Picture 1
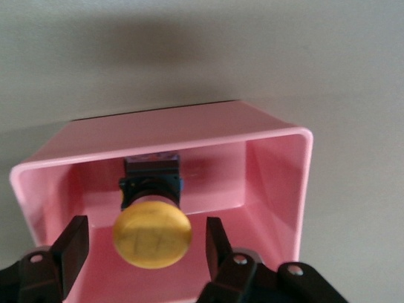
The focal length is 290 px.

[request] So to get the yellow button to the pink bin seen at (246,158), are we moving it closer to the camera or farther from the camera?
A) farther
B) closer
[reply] A) farther
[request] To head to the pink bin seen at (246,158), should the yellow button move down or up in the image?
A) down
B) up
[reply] B) up
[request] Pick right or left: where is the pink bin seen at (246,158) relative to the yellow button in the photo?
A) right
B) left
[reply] A) right
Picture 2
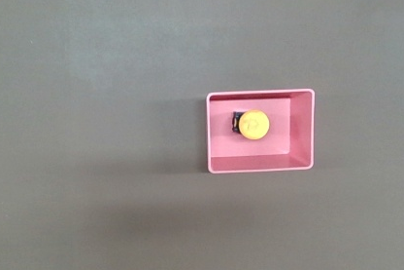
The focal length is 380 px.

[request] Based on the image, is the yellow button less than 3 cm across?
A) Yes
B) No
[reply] B) No
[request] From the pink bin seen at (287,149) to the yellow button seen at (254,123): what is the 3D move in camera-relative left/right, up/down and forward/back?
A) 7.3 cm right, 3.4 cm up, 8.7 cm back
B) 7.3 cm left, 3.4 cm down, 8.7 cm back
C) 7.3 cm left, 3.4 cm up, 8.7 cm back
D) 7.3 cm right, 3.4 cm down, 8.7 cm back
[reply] C) 7.3 cm left, 3.4 cm up, 8.7 cm back
